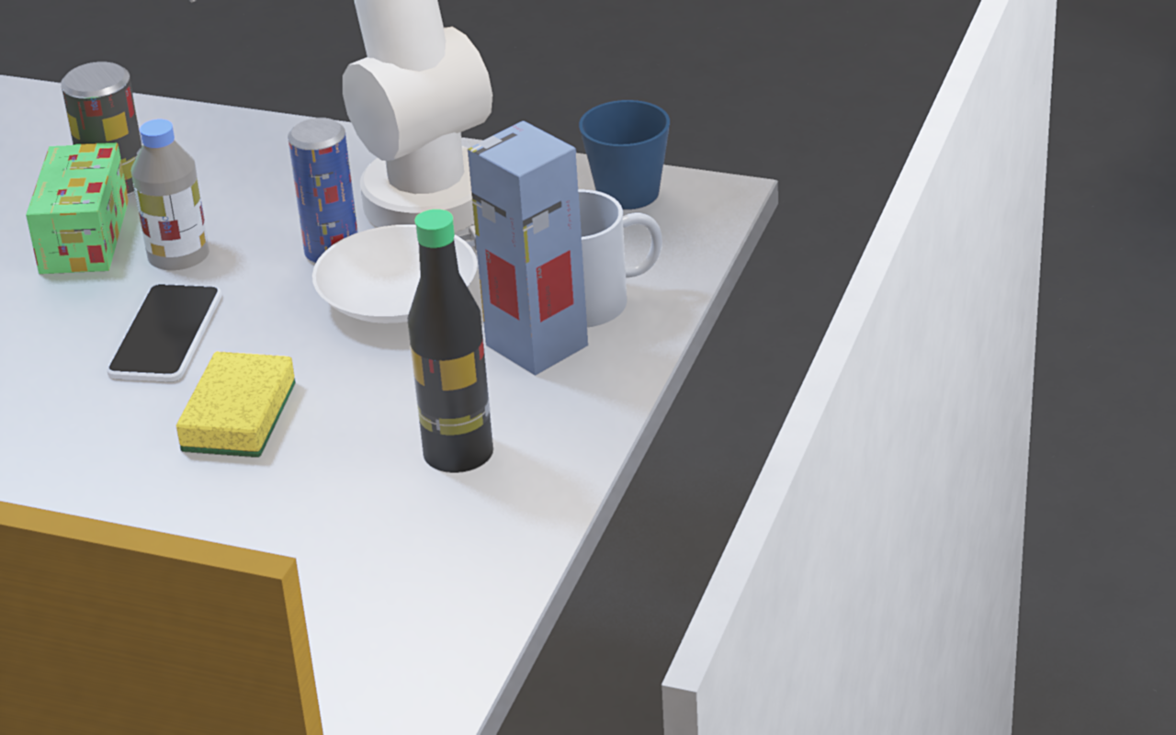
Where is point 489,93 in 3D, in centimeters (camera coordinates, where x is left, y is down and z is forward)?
(9.3, -25.7, 236.3)

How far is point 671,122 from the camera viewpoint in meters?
3.920

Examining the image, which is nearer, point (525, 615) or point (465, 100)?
point (525, 615)

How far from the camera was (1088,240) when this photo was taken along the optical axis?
3589 mm

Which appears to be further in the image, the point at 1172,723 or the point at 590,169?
the point at 1172,723

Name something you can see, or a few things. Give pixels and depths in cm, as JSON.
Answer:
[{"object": "box", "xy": [528, 246], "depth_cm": 212.9}, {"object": "bowl", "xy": [378, 273], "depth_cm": 234.4}]

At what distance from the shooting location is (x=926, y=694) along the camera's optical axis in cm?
215.6

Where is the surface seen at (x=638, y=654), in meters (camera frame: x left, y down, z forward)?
(-0.058, 0.334, 2.932)

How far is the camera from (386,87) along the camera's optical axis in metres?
2.308

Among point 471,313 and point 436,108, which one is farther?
point 436,108

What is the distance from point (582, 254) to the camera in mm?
2180

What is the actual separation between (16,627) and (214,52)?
274.2cm

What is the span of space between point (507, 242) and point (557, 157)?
0.088m

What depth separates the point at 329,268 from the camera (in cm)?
232.3

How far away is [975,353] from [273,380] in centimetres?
59.9

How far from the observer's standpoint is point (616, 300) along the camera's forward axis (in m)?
2.262

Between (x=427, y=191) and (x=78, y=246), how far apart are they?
0.331 meters

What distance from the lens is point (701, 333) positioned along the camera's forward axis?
2.267 metres
